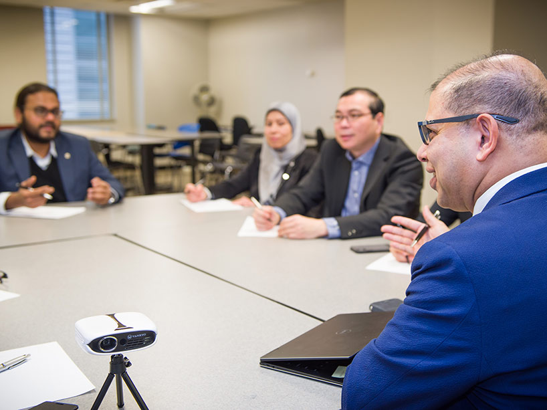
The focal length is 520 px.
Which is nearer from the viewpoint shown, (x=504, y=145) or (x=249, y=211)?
(x=504, y=145)

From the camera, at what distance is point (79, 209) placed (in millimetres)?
2781

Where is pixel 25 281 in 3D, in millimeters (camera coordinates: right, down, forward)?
(-795, 245, 1677)

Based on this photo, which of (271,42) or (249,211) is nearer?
(249,211)

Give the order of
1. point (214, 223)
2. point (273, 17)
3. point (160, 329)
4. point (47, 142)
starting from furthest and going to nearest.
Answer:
point (273, 17) → point (47, 142) → point (214, 223) → point (160, 329)

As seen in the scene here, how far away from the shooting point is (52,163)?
3.03m

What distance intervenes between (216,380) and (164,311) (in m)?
0.41

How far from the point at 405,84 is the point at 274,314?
5.04m

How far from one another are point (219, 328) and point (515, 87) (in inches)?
34.3

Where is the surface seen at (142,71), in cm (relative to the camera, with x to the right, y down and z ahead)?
(-255, -258, 1015)

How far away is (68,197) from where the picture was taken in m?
3.06

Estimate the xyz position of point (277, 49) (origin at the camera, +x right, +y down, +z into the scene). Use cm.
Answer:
(8, -286, 959)

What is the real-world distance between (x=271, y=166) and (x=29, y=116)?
1.42 meters

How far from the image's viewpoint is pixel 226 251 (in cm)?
204

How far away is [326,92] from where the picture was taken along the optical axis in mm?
8750

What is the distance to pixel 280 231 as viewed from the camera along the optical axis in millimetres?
2256

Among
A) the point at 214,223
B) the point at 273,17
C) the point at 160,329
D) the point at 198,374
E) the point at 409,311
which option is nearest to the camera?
the point at 409,311

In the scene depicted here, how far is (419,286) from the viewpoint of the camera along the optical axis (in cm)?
83

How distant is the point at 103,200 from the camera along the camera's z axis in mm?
2797

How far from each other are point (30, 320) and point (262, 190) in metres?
2.11

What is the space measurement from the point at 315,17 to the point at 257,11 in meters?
1.52

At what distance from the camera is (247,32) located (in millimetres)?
10148

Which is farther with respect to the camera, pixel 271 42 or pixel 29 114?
pixel 271 42
